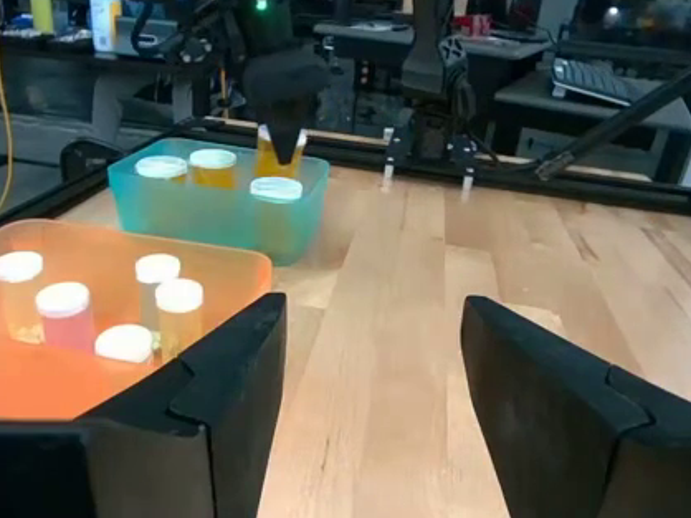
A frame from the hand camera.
How far left/right must the TCP travel to sit in line with the teal bin near column 182, row 209? In mm, please.
140 left
teleop check: sideways distance from claw to the small bottle near column 65, row 306? In mm, please.
155 left
Tell me how much farther the gripper must advance to line up with the teal bin near column 182, row 209. In mm, please. Number only.
351
Forward distance along the tool axis, fingertips to the small bottle near column 65, row 306? In mm, please. Number only.
162
